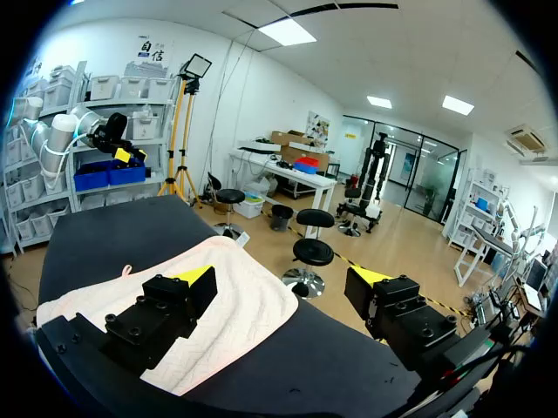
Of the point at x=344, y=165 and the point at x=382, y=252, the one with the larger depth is the point at x=344, y=165.
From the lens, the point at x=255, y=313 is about 1 foot away.
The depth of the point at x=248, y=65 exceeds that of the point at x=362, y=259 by 1 foot.
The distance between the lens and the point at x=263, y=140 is 9 feet.
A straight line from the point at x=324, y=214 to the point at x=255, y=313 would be 4 feet long.
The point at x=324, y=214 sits 5 feet from the camera.
